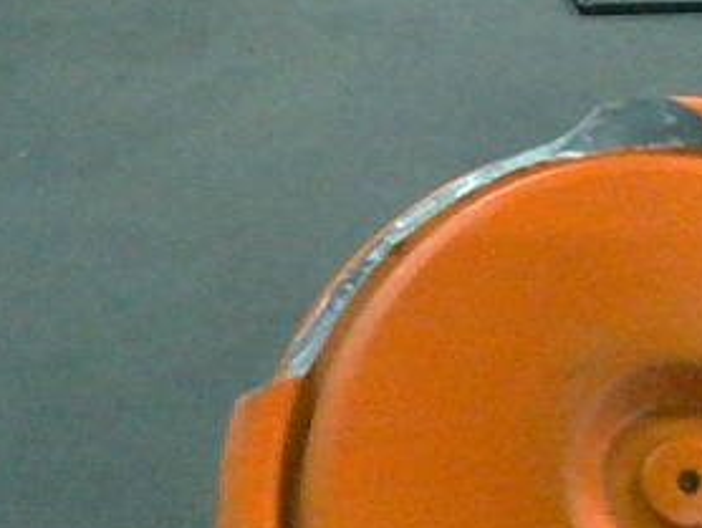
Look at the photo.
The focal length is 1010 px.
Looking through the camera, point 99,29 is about 0.978m away.
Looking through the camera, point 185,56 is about 0.910m away.
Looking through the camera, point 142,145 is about 0.742m away.
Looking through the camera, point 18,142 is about 0.751m away.
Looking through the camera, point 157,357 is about 0.505m away.
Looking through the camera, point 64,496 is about 0.425m away.
